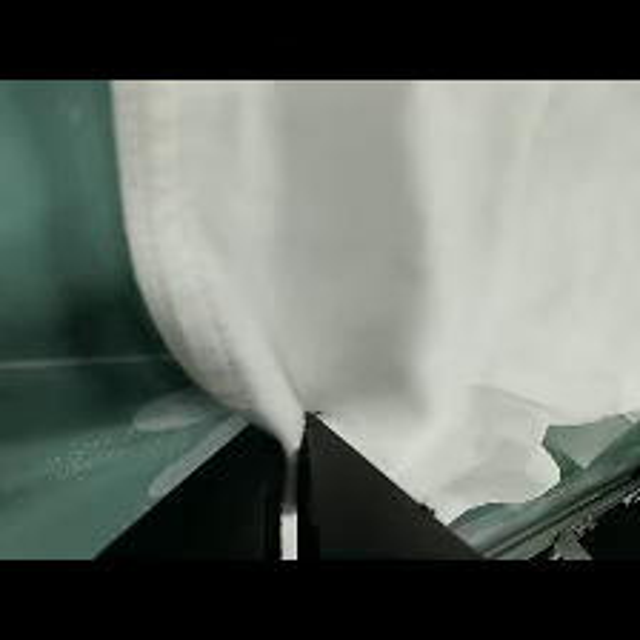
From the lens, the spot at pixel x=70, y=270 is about 108 mm away.
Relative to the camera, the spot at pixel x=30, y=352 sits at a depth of 113 mm.
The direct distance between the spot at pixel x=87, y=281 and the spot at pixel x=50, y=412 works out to 27 mm.
